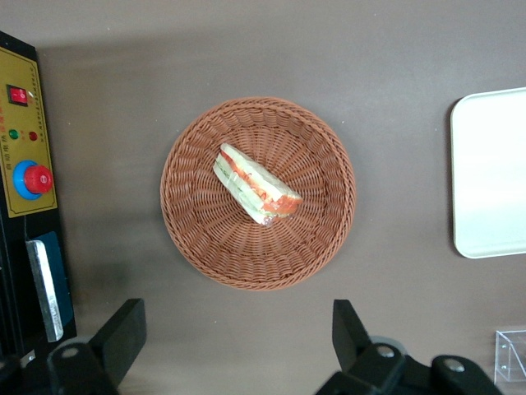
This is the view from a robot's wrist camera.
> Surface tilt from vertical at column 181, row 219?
Approx. 31°.
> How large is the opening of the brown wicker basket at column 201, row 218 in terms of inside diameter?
Approx. 27.4 centimeters.
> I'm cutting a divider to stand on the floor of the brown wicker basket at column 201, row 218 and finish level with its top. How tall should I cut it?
Approx. 4.4 centimeters.
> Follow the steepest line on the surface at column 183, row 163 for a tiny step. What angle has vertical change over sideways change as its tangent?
Approx. 60°.
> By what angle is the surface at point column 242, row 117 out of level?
Approx. 58°.
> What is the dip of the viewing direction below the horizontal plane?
Approx. 81°.
